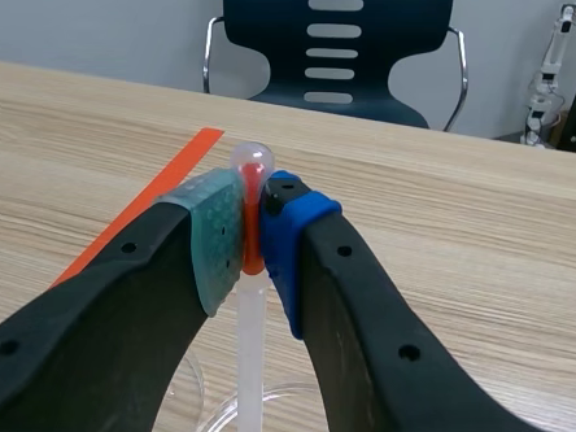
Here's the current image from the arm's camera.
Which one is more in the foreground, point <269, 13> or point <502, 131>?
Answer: Point <269, 13>.
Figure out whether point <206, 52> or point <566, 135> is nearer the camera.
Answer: Point <206, 52>.
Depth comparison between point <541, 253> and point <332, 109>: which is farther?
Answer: Point <332, 109>.
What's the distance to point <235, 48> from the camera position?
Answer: 1109 mm.
